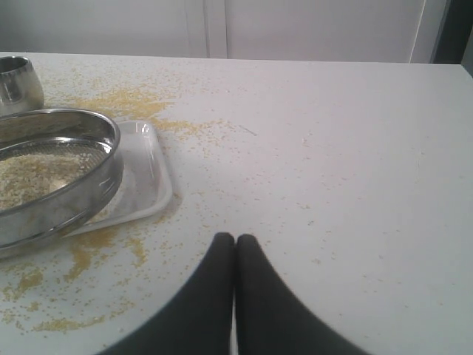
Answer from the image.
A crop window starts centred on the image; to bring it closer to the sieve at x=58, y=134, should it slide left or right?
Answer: Left
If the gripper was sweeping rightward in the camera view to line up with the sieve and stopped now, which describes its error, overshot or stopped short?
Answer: Overshot
